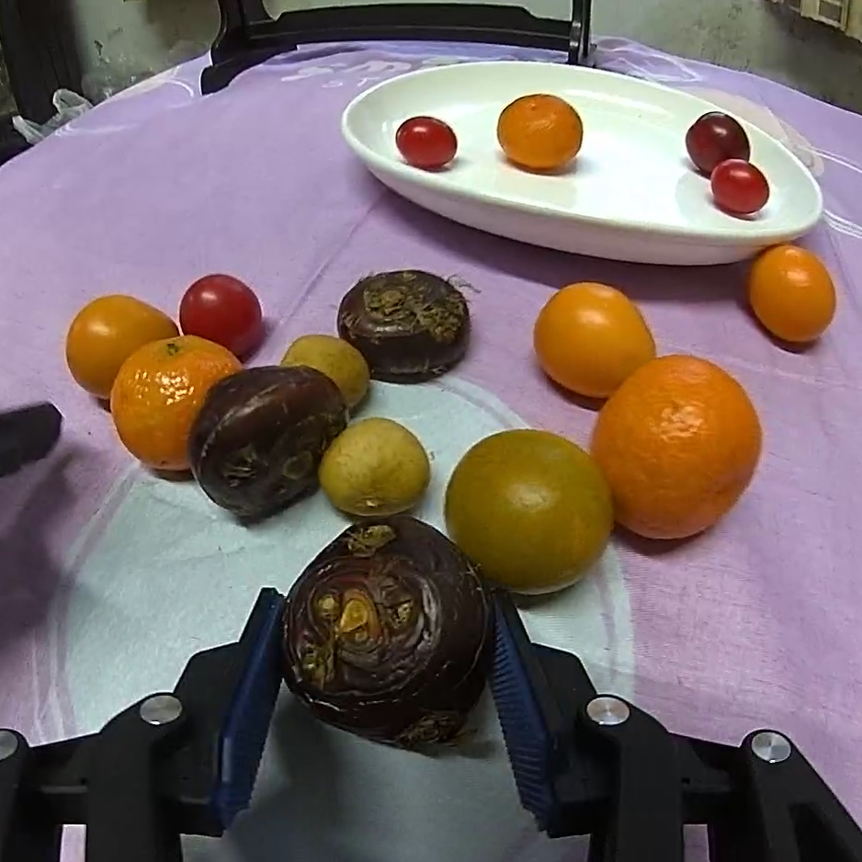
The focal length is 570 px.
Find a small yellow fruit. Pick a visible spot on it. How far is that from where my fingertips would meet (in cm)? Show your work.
Where the fingertips would meet: at (391, 616), depth ~ 12.9 cm
Small yellow fruit: at (375, 469), depth ~ 13.6 cm
Ahead = object depth - fingertip depth = 13.6 - 12.9 = 0.7 cm
Right of the fingertips ~ -0.4 cm
Down from the fingertips ~ -3.4 cm
Distance = sqrt(ahead**2 + right**2 + down**2) = sqrt(0.7**2 + (-0.4)**2 + (-3.4)**2) = 3.5 cm
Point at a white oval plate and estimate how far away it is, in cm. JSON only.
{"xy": [614, 221], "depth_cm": 16.8}
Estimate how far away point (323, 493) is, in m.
0.16
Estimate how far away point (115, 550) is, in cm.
14.9
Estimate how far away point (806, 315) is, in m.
0.16
